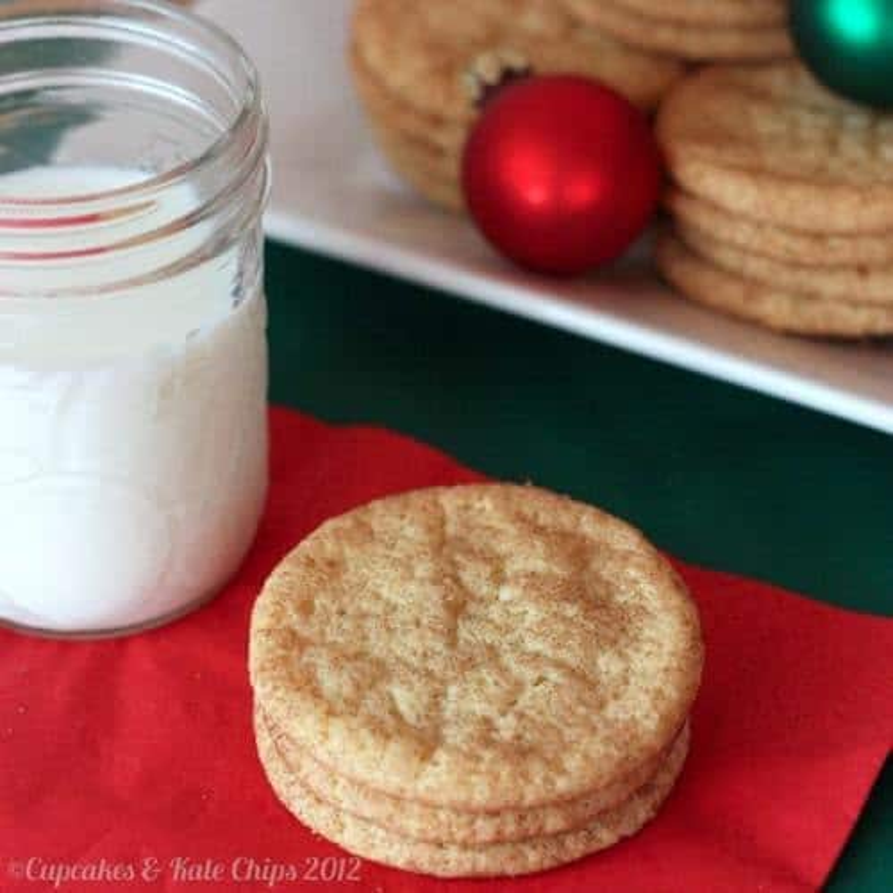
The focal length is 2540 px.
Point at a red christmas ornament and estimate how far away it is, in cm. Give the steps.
Position in the image: (561, 174)
Edge pixels: (502, 88), (618, 256)
Apparent span = √((618 − 502)² + (256 − 88)²) = 204 px
Actual span ≈ 3.9 cm
Distance from the camera = focal length × actual span / apparent span = 2540 × 3.9 / 204 = 48.6 cm
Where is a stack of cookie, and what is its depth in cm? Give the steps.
Position in the image: (475, 681)
Edge pixels: (254, 684), (697, 677)
Apparent span = √((697 − 254)² + (684 − 677)²) = 443 px
Actual span ≈ 7.0 cm
Distance from the camera = focal length × actual span / apparent span = 2540 × 7.0 / 443 = 40.1 cm
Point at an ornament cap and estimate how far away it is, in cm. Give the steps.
Position in the image: (495, 74)
Edge pixels: (467, 91), (525, 56)
Apparent span = √((525 − 467)² + (91 − 56)²) = 68 px
Actual span ≈ 1.4 cm
Distance from the camera = focal length × actual span / apparent span = 2540 × 1.4 / 68 = 52.3 cm
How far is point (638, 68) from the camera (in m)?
0.517
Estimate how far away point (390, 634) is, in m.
0.410
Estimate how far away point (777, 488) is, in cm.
48.0
